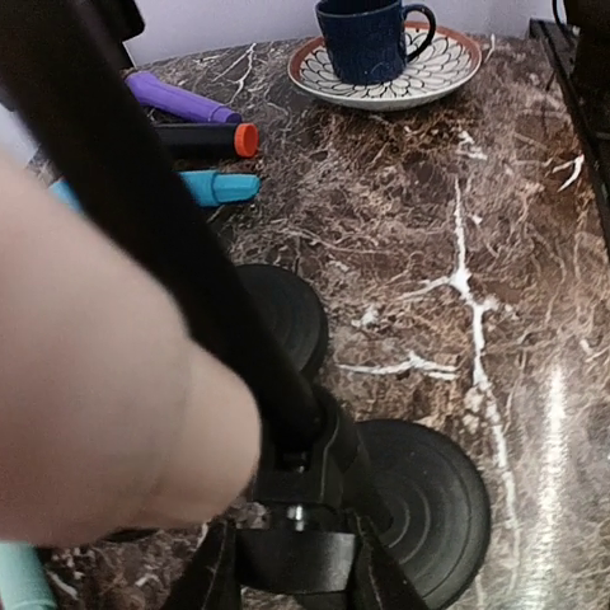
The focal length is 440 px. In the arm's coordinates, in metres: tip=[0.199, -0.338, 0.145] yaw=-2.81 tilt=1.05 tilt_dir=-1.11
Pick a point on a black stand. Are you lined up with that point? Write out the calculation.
Black stand: at (347, 540)
Going straight down, the gripper lands at: (292, 538)
Error right in the image ≈ 0.015 m
Error up in the image ≈ -0.003 m
Image right, in the arm's axes = (cos(yaw), sin(yaw)) = (cos(-2.81), sin(-2.81)) = (-0.946, -0.326)
Image up, in the arm's axes = (-sin(yaw), cos(yaw)) = (0.326, -0.946)
Move = error right * image right + error up * image up = 0.015 * (-0.946, -0.326) + (-0.003) * (0.326, -0.946) = (-0.015, -0.002) m
New position = tip + move = (0.199, -0.338) + (-0.015, -0.002) = (0.184, -0.340) m
Length of the move = sqrt((-0.015)^2 + (-0.002)^2) = 0.015 m
Lined up (within 0.02 m)? 0.015 < 0.02, so yes
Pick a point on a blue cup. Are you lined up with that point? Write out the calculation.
Blue cup: at (364, 32)
Going straight down, the gripper lands at: (292, 538)
Error right in the image ≈ 0.070 m
Error up in the image ≈ 0.411 m
Image right, in the arm's axes = (cos(yaw), sin(yaw)) = (cos(-2.81), sin(-2.81)) = (-0.946, -0.326)
Image up, in the arm's axes = (-sin(yaw), cos(yaw)) = (0.326, -0.946)
Move = error right * image right + error up * image up = 0.070 * (-0.946, -0.326) + 0.411 * (0.326, -0.946) = (0.068, -0.412) m
New position = tip + move = (0.199, -0.338) + (0.068, -0.412) = (0.267, -0.750) m
Length of the move = sqrt(0.068^2 + (-0.412)^2) = 0.418 m
Lined up (within 0.02 m)? 0.418 >= 0.02, so no
